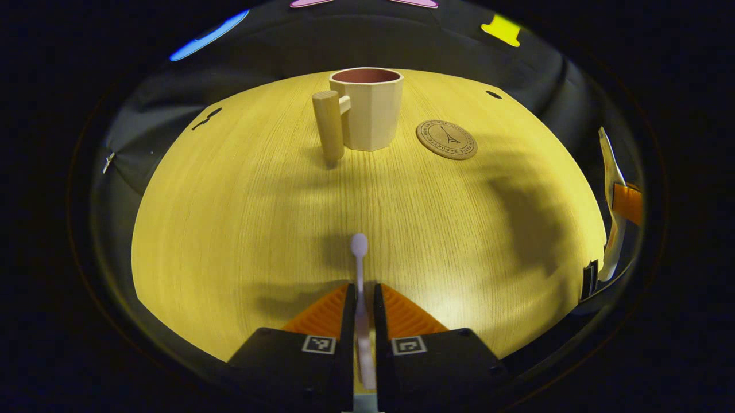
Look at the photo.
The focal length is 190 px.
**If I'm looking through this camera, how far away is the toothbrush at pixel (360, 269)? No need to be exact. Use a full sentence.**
The camera sees the toothbrush at pixel (360, 269) at a depth of 148 mm.

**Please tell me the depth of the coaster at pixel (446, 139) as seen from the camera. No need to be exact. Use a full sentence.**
The distance from the camera to the coaster at pixel (446, 139) is 224 mm.

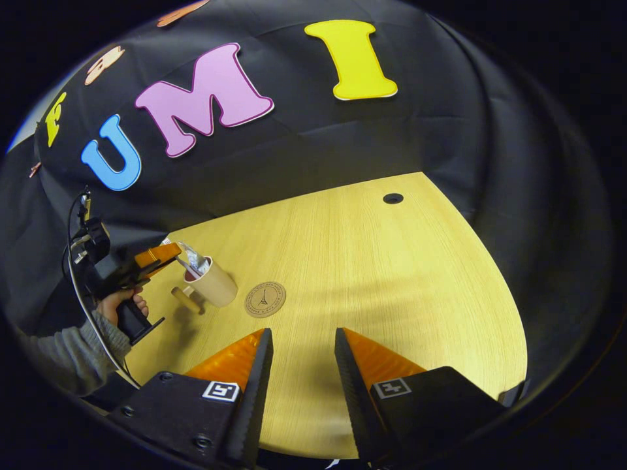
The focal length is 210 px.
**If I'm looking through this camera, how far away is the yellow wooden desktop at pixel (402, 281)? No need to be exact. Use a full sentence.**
The camera sees the yellow wooden desktop at pixel (402, 281) at a depth of 303 mm.

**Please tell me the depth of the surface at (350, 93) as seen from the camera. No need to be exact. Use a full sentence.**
The distance from the camera to the surface at (350, 93) is 390 mm.

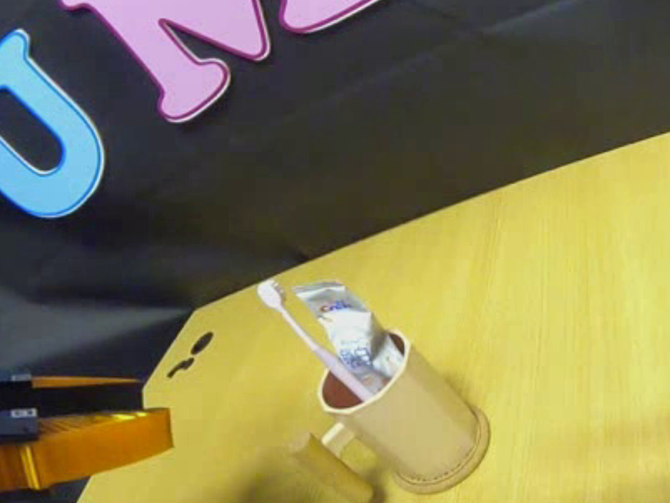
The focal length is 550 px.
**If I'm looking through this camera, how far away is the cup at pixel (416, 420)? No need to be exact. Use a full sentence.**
The camera sees the cup at pixel (416, 420) at a depth of 321 mm.

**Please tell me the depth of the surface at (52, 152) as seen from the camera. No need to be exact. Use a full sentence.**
The distance from the camera to the surface at (52, 152) is 755 mm.

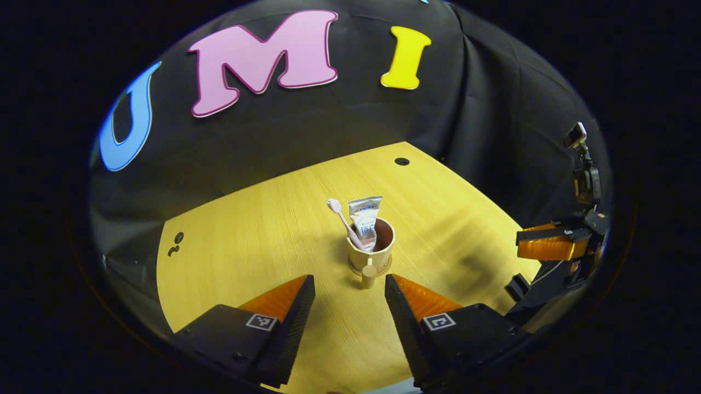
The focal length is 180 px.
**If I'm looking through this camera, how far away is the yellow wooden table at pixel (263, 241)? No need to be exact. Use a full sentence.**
The camera sees the yellow wooden table at pixel (263, 241) at a depth of 381 mm.

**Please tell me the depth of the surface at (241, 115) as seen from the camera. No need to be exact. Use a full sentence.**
The distance from the camera to the surface at (241, 115) is 327 mm.

